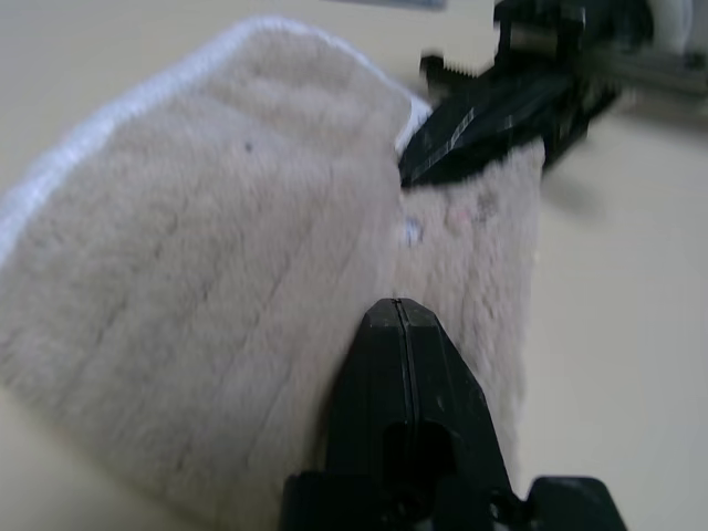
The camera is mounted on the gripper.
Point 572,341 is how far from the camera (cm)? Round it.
14
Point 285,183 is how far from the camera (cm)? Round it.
19
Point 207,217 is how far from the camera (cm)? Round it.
18
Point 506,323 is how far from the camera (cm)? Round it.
17
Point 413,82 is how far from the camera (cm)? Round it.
24
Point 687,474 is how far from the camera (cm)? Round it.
12
